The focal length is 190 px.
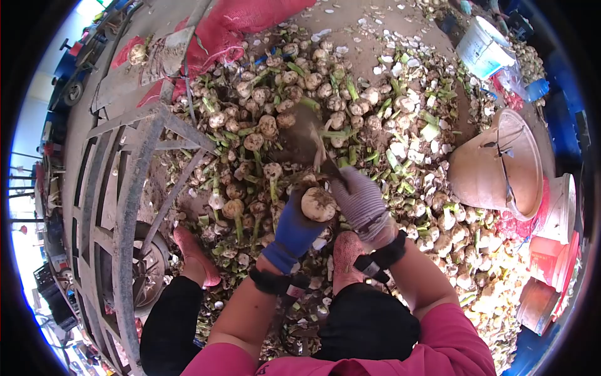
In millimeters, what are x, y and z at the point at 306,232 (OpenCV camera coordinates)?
(6, 60, 308)

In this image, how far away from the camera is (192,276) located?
1.464 ft

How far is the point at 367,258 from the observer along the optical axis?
0.995 feet

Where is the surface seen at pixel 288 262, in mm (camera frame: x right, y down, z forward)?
(-23, 109, 299)

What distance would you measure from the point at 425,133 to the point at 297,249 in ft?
1.706

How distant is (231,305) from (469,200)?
0.651 m

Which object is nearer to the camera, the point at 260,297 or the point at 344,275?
the point at 260,297

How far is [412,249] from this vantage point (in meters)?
0.275

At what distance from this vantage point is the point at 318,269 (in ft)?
1.744

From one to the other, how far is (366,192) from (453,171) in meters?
0.404

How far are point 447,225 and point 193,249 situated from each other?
0.763 metres

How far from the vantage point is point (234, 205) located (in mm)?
509

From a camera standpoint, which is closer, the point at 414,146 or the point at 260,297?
the point at 260,297

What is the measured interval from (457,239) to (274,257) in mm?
495

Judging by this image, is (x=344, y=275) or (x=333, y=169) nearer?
(x=333, y=169)

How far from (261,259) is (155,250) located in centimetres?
51.6

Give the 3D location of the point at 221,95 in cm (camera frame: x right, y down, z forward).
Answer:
(-29.7, -36.6, 58.9)

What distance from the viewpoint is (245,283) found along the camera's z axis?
11.44 inches

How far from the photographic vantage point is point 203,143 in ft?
1.490

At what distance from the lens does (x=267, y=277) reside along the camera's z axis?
0.947 feet

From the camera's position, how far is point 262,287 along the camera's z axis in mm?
286
